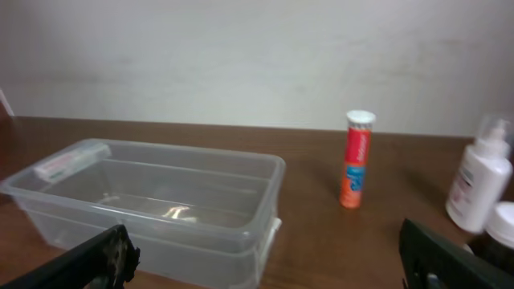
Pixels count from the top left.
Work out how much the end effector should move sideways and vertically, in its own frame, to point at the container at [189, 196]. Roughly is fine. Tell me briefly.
Move the gripper 0.10 metres left and 0.16 metres down.
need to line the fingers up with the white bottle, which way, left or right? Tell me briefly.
Confirmed: right.
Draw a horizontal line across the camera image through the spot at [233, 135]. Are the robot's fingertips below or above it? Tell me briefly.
The robot's fingertips appear below the spot at [233, 135] in the camera image.
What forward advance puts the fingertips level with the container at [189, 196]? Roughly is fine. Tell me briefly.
About 0.24 metres, forward only.
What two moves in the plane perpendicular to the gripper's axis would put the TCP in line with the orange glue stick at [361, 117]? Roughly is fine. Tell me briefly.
Go 0.13 metres right and 0.03 metres down.
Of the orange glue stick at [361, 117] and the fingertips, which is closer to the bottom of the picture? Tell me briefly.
The fingertips are closer to the bottom edge than the orange glue stick at [361, 117].
